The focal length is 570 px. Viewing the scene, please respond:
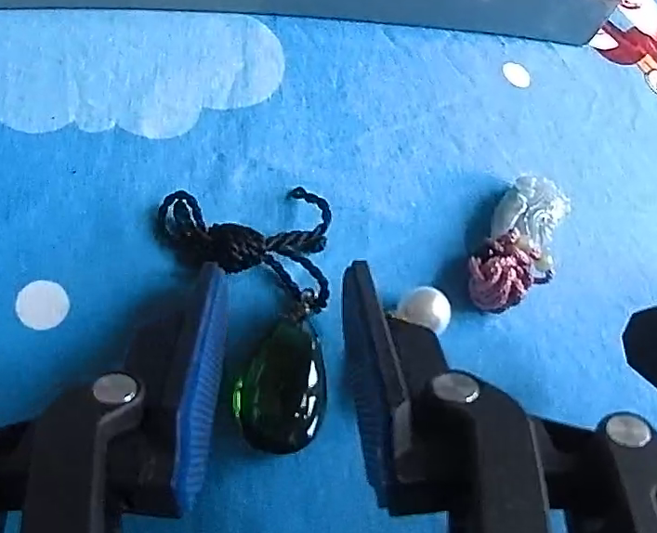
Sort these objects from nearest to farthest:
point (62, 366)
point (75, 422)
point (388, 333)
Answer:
point (75, 422)
point (388, 333)
point (62, 366)

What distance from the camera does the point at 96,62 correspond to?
0.483 ft

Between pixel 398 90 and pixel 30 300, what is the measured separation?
128 mm

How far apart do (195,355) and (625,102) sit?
0.223 m

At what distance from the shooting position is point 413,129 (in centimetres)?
17.4

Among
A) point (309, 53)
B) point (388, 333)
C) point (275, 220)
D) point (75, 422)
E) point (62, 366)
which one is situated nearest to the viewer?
point (75, 422)

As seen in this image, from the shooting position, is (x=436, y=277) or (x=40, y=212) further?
(x=436, y=277)

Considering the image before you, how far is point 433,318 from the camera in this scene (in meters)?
0.137

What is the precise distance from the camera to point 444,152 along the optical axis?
175mm

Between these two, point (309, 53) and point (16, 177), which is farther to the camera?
point (309, 53)

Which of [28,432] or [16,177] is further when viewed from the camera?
[16,177]

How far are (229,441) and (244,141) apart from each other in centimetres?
8.0

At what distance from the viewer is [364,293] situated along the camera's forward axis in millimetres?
106

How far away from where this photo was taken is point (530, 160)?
18.6 cm

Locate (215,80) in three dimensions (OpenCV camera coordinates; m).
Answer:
(-0.033, -0.054, 0.158)

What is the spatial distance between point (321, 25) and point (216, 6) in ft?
0.122

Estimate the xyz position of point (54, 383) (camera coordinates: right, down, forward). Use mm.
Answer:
(-57, 28, 112)

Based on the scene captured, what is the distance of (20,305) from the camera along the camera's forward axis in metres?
0.116

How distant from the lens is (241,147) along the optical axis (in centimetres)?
15.1

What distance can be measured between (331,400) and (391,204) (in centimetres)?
5.9

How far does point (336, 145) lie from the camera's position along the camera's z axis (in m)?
0.162

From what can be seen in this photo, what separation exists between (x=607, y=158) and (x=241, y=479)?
0.175m

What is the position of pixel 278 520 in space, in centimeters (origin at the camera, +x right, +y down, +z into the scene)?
(-1.0, 5.6, 11.6)
